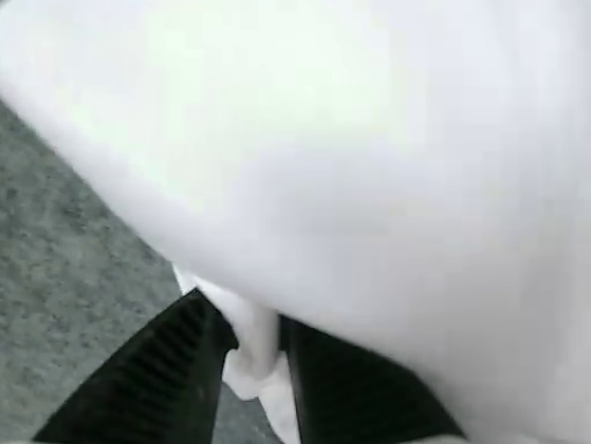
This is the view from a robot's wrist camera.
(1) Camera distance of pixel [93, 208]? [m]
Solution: Maybe 0.126 m.
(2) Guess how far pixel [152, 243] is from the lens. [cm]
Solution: That's 12.6 cm.
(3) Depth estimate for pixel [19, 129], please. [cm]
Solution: Maybe 11.8 cm.
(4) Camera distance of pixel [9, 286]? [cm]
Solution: 13.8 cm.
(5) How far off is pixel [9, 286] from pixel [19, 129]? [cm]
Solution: Estimated: 4.5 cm.
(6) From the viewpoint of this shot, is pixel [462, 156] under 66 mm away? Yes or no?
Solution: No.
